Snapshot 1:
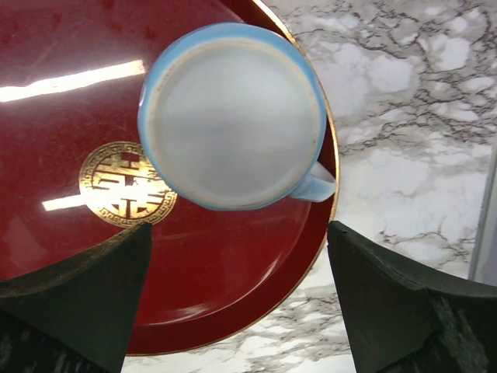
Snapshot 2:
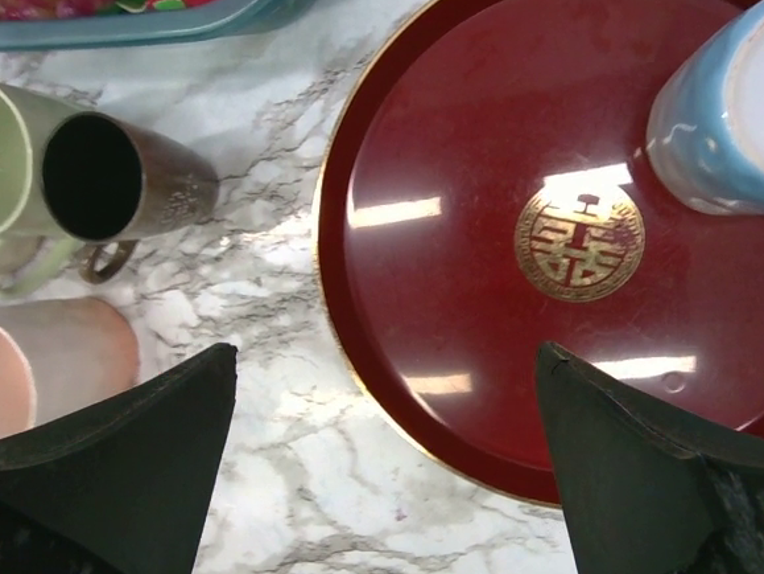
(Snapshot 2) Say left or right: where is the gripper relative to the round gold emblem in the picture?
left
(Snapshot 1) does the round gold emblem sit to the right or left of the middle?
left
